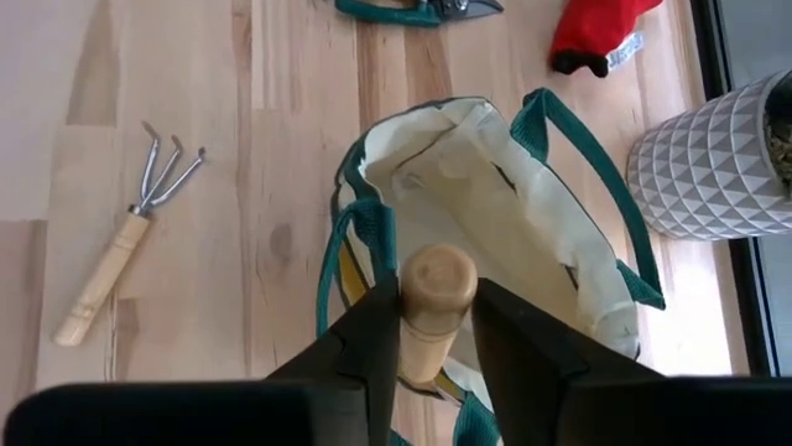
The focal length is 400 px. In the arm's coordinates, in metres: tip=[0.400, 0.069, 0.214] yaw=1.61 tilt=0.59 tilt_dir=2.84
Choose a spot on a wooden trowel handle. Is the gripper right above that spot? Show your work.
Wooden trowel handle: at (436, 288)
Spot straight below the gripper: (442, 291)
Gap right in the image ≈ -0.007 m
Gap up in the image ≈ 0.000 m
Image right, in the arm's axes = (cos(yaw), sin(yaw)) = (cos(1.61), sin(1.61)) = (-0.039, 0.999)
Image up, in the arm's axes = (-sin(yaw), cos(yaw)) = (-0.999, -0.039)
Move = gap right × image right + gap up × image up = -0.007 × (-0.039, 0.999) + 0.000 × (-0.999, -0.039) = (0.000, -0.007) m
New position = tip + move = (0.400, 0.069) + (0.000, -0.007) = (0.400, 0.062) m
Distance to move = √(0.000² + (-0.007)²) = 0.007 m
Lined up (within 0.02 m)? 0.007 < 0.02, so yes
